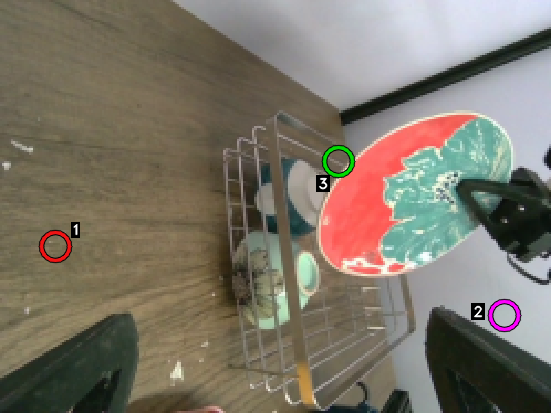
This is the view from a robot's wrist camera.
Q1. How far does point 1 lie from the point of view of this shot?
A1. It's roughly 25.8 centimeters from the lens.

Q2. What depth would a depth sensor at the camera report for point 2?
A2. About 73.4 centimeters.

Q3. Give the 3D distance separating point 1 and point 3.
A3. Estimated: 64.6 centimeters.

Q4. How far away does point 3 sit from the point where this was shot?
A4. About 80.4 centimeters.

